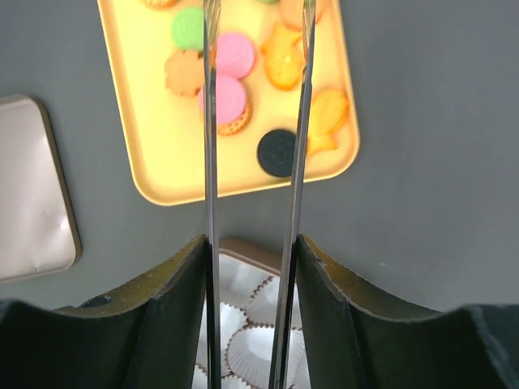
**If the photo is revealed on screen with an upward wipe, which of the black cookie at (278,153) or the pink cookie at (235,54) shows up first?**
The black cookie

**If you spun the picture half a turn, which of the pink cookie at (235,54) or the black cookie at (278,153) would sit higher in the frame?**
The black cookie

